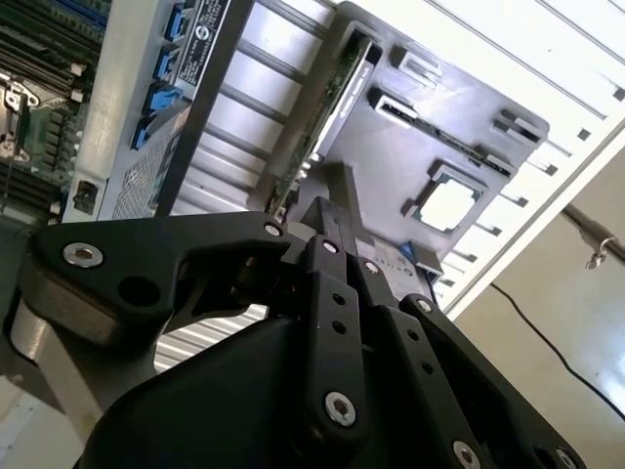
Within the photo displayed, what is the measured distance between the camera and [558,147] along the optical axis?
361 millimetres

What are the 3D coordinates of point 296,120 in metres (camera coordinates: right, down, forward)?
(-0.013, -0.101, 0.345)

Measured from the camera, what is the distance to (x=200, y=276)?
9.6 centimetres

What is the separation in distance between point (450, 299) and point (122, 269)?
1.450ft

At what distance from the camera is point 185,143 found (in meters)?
0.342

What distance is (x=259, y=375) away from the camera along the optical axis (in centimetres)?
7.0

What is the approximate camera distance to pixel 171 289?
74 millimetres

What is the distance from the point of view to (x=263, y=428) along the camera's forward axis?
0.200ft

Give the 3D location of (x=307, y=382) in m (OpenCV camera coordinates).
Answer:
(-0.001, 0.025, 0.064)

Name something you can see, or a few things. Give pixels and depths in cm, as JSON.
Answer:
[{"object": "gpu", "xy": [331, 106], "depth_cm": 26.9}]

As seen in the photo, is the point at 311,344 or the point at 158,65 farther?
the point at 158,65

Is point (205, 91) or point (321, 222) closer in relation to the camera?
point (321, 222)

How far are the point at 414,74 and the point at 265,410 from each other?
0.971ft

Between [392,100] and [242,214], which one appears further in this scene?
[392,100]

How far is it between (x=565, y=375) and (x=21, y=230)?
2.237 meters

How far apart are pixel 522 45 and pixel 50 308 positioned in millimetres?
374

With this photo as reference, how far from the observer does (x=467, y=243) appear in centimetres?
41.6

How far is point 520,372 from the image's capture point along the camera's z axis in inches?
72.27
